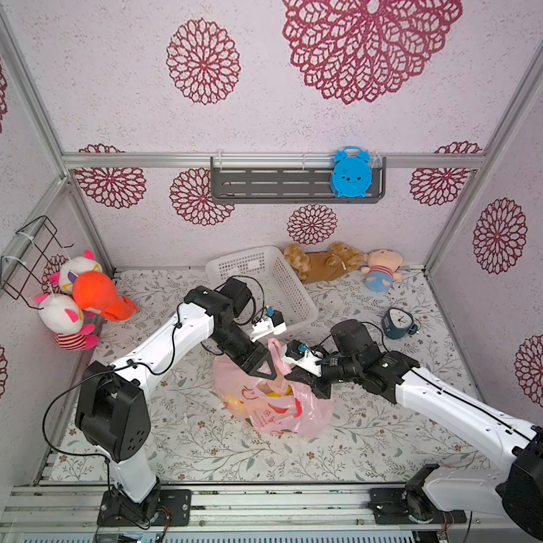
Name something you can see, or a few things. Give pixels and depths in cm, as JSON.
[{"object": "aluminium base rail", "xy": [207, 508], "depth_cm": 76.8}, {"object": "blue alarm clock", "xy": [351, 169], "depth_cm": 91.7}, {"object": "black wire rack", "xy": [21, 267], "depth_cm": 76.4}, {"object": "red plush toy", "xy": [100, 292], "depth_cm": 88.8}, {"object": "brown teddy bear", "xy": [335, 264], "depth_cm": 109.1}, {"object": "small doll blue outfit", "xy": [382, 269], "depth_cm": 114.2}]
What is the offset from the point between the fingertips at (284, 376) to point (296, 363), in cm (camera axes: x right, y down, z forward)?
1.4, -4.9, -9.7
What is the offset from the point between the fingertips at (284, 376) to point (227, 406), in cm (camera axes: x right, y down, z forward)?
-14.2, 10.6, 12.3
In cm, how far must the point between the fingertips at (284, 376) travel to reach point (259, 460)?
22.6
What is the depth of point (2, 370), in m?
0.754
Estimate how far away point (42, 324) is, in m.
0.857
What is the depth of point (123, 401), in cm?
44.5
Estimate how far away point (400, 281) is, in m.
1.201
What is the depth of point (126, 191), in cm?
103.7
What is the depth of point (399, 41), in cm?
75.4
